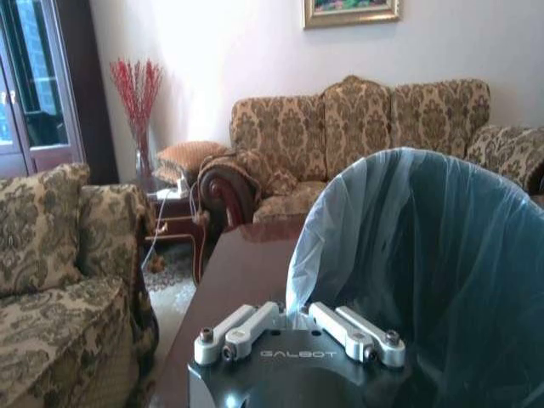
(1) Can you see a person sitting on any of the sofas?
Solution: No, nobody's there
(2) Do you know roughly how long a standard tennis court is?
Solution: About 24 metres
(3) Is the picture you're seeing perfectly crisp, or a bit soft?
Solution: A bit soft
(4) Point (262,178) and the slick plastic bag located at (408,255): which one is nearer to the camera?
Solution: the slick plastic bag located at (408,255)
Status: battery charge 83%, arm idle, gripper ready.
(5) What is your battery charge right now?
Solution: 83%
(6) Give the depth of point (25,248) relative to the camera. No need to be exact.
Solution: about 1.0 meters
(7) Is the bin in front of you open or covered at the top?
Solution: The bin is open at the top.
